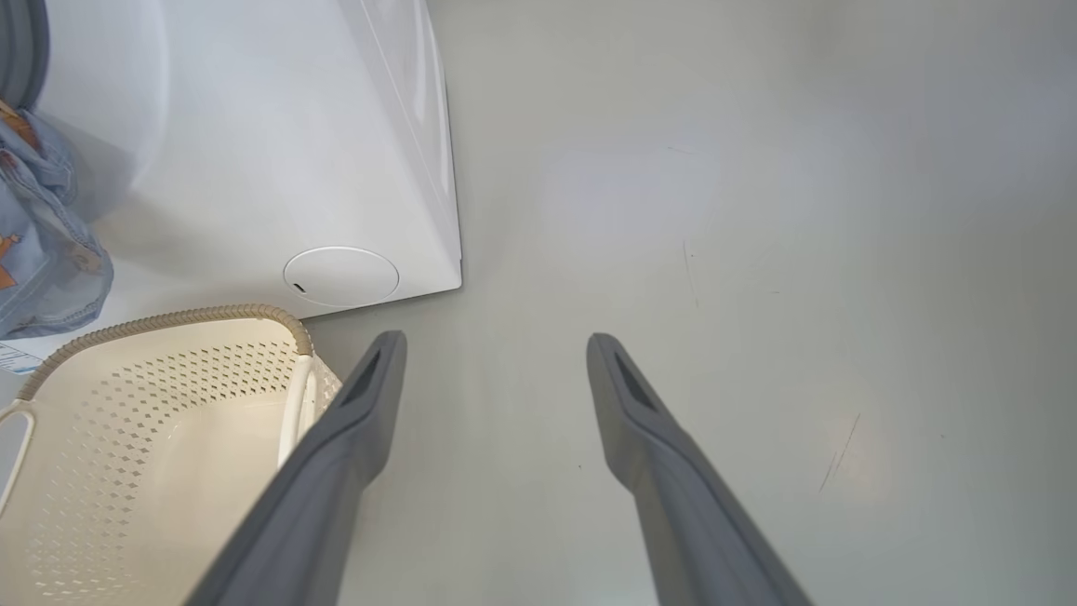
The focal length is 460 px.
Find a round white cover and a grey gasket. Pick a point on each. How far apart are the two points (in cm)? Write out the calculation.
Round white cover: pixel (340, 276), depth ≈ 43.6 cm
Grey gasket: pixel (18, 20), depth ≈ 22.9 cm
Offset in the image plane ≈ 18.4 cm
Depth offset = 43.6 - 22.9 = 20.7 cm
Distance = √(offset in the image plane² + depth offset²) = √(18.4² + 20.7²) = 27.7 cm
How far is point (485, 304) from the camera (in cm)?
47.7
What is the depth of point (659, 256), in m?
0.462
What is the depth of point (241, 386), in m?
0.468
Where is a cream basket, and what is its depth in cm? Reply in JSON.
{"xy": [138, 419], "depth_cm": 44.3}
